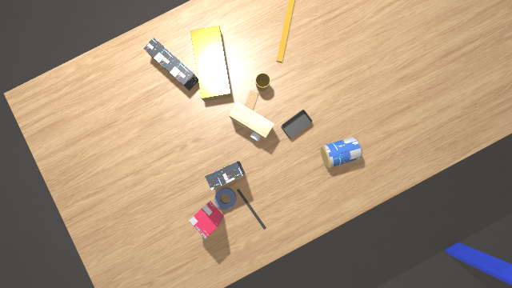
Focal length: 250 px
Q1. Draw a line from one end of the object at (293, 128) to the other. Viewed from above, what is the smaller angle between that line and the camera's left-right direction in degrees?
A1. 36

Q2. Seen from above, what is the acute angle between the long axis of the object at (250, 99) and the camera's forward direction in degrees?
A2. 19

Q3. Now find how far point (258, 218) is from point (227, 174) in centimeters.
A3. 21.4

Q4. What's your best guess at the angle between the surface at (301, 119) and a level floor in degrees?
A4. 1

